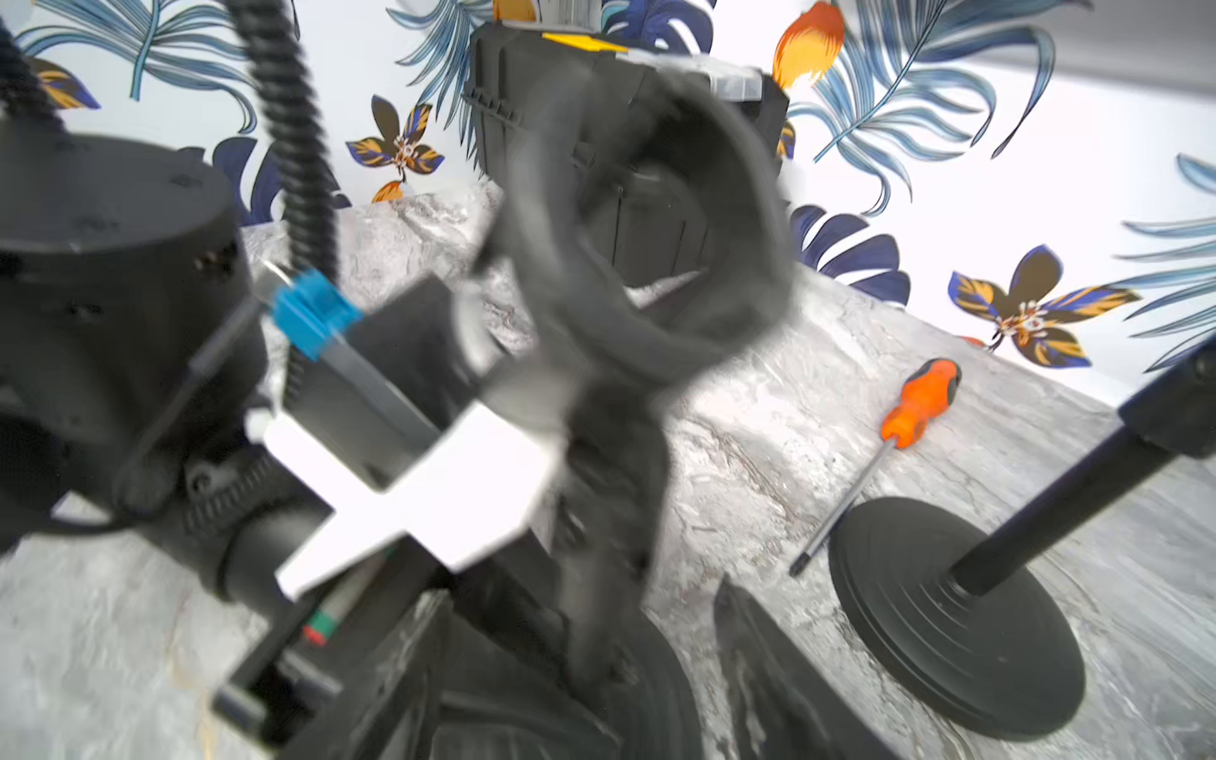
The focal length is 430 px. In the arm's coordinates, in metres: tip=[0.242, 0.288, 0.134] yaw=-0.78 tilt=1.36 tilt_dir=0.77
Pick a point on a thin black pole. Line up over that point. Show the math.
Thin black pole: pixel (1032, 524)
Spot straight below the gripper: (570, 710)
Offset right in the picture ≈ 0.203 m
Offset up in the picture ≈ 0.070 m
Picture right, in the arm's axes = (cos(yaw), sin(yaw)) = (cos(-0.78), sin(-0.78)) = (0.711, -0.703)
Picture up, in the arm's axes = (-sin(yaw), cos(yaw)) = (0.703, 0.711)
Move = offset right × picture right + offset up × picture up = 0.203 × (0.711, -0.703) + 0.070 × (0.703, 0.711) = (0.194, -0.093) m
Target = tip + move = (0.242, 0.288) + (0.194, -0.093) = (0.436, 0.195) m
Length of the move = √(0.194² + (-0.093)²) = 0.215 m
Lined up already (within 0.02 m)? 0.215 ≥ 0.02, so no
